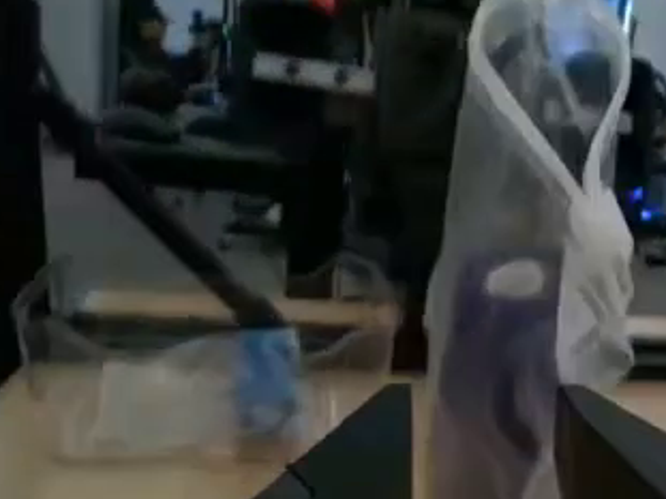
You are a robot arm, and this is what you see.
**Question:** How far does the spot at pixel [326, 50] sit from the spot at pixel [24, 170] in metres?
**Answer:** 0.377 m

**Question:** Who's farther from the camera here, the spot at pixel [326, 50] or the spot at pixel [545, 163]?
**Answer:** the spot at pixel [326, 50]

**Question:** Give the depth of the spot at pixel [24, 170] relative to the camera. Answer in metres.
**Answer:** 0.591 m

**Question:** Which is the closer of the two, the spot at pixel [523, 277] or the spot at pixel [39, 288]?
**Answer:** the spot at pixel [523, 277]

